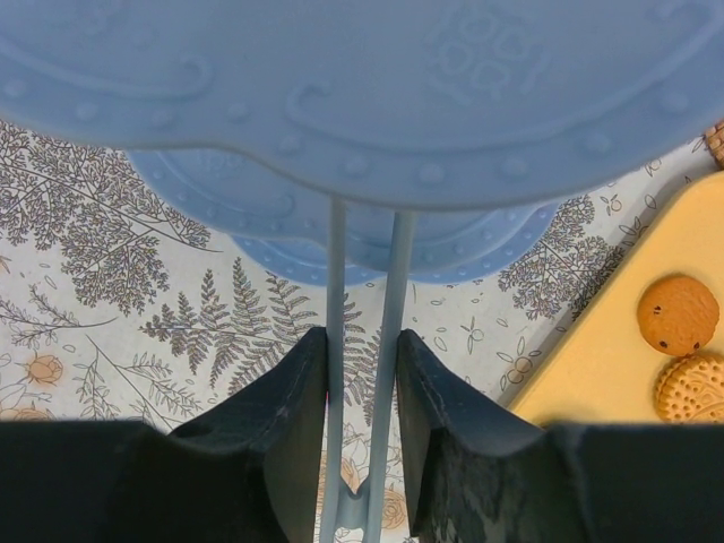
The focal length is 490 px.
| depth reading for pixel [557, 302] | 10 inches |
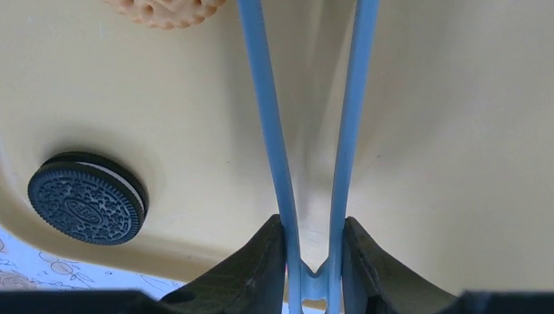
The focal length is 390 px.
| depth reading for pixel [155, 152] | 6 inches |
